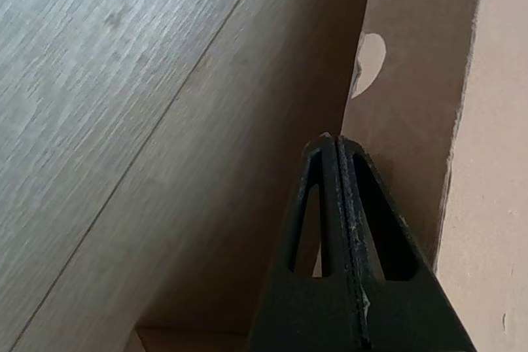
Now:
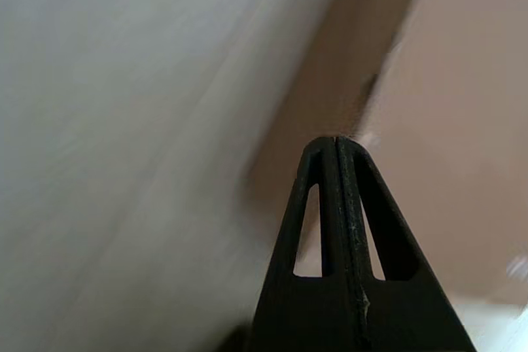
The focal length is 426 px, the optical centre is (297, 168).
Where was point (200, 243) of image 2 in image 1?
out of view
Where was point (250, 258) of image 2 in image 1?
out of view
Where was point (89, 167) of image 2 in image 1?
out of view
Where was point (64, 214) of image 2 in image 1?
out of view
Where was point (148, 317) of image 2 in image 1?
out of view
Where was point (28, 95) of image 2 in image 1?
out of view
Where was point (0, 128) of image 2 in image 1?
out of view
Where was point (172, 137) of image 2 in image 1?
out of view
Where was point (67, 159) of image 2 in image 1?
out of view
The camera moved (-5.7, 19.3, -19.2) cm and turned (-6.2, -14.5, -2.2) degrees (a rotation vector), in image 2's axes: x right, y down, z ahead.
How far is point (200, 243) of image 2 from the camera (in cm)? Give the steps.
Same point in image 1: out of view, so can't triangulate
Estimated depth ≈ 47.4 cm
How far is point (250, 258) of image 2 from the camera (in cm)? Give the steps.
Same point in image 1: out of view, so can't triangulate
Estimated depth ≈ 51.3 cm
